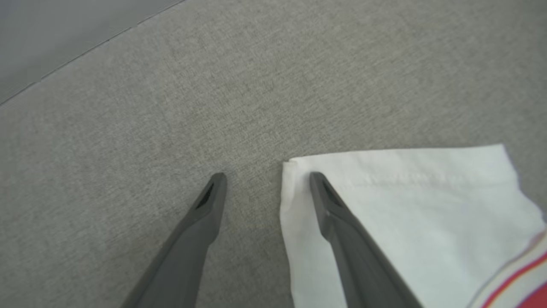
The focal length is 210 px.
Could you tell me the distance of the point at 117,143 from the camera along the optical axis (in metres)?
0.102

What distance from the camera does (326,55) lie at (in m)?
0.117

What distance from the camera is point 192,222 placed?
0.077 m

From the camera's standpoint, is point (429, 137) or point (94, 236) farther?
point (429, 137)

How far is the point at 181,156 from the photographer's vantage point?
0.103 metres

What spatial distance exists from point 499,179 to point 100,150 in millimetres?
203

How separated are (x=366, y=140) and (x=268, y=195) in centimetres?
6.0

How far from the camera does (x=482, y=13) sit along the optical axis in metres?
0.134

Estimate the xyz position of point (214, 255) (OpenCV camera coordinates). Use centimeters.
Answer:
(-2.7, 4.3, 9.7)

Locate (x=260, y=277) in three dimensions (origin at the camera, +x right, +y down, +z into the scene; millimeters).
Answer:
(-6, 54, 98)

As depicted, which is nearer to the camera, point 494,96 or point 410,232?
point 410,232

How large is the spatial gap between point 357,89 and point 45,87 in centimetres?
17.0

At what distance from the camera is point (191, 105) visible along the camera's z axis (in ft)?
0.352

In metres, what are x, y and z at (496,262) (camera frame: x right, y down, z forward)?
(0.109, 0.049, 0.095)

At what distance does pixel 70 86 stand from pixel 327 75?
0.453 feet

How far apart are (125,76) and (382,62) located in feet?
0.466

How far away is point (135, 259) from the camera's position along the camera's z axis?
0.094 metres

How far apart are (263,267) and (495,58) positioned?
19.7 centimetres

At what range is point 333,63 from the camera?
0.382 feet

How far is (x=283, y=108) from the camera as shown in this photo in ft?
0.362
